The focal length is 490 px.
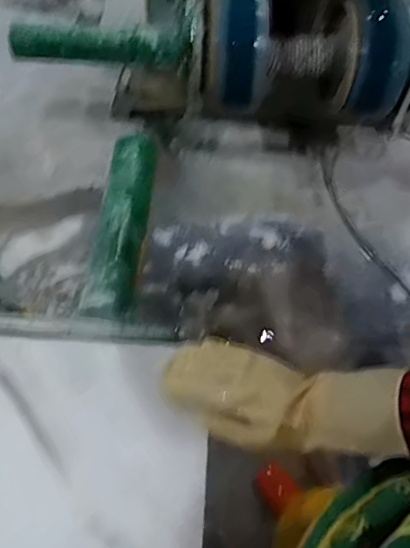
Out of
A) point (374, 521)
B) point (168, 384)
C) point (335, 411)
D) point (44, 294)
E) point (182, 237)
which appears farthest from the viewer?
point (182, 237)

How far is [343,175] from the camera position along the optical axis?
5.796 ft

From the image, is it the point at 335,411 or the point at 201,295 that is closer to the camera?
the point at 335,411

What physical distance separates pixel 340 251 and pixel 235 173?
1.569 ft

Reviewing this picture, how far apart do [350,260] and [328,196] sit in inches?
10.42

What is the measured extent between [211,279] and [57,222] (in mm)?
586

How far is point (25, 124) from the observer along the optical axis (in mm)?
1790

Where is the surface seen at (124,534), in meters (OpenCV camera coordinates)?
(-0.079, 0.254, 0.506)

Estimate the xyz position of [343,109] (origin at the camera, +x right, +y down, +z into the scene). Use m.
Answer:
(0.354, -0.420, 1.215)

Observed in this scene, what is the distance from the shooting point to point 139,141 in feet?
2.961

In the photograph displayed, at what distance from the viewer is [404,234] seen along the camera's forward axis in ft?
5.848

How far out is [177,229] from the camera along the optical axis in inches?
64.74

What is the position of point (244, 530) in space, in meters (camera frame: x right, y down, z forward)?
(0.089, 0.565, 1.139)

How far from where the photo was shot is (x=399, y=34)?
1063mm

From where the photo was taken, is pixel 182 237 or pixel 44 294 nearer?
pixel 44 294

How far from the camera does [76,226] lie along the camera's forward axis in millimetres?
1709

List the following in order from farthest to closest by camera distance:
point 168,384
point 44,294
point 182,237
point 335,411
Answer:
point 182,237, point 44,294, point 168,384, point 335,411

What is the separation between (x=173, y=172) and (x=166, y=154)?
69mm

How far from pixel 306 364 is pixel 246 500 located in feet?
1.424

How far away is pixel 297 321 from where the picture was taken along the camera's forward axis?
1.515m

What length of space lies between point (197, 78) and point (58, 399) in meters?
0.836

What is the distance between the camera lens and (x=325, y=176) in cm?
175.4

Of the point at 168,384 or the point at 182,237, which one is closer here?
the point at 168,384
